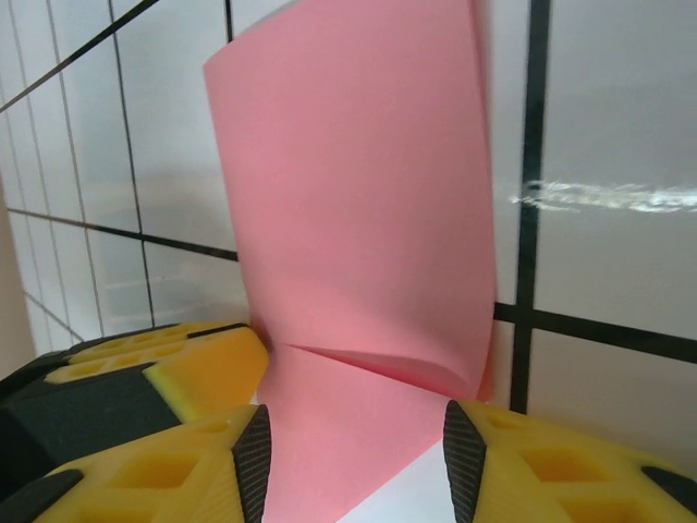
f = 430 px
How far must I push the gripper forward so the fingertips line up with the pink sheet at x=346, y=106 (inches)? No need to be exact. Number only. 2
